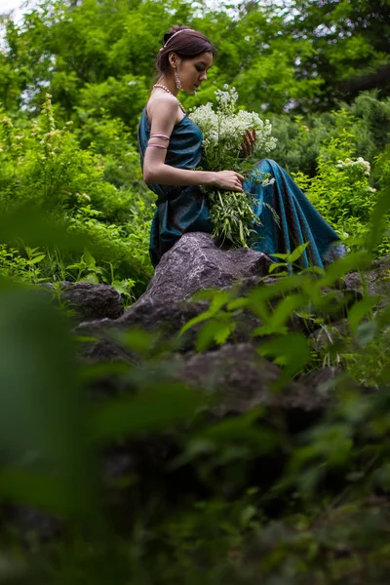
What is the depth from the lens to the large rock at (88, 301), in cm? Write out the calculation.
Edge pixels: (62, 299), (121, 297)
True span parallel to the image plane ≈ 29.1 cm
Apparent span = √((121 − 62)² + (299 − 297)²) = 59 px
Focal length ≈ 760 px
Depth = focal length × true span / apparent span = 760 × 29.1 / 59 = 374.8 cm
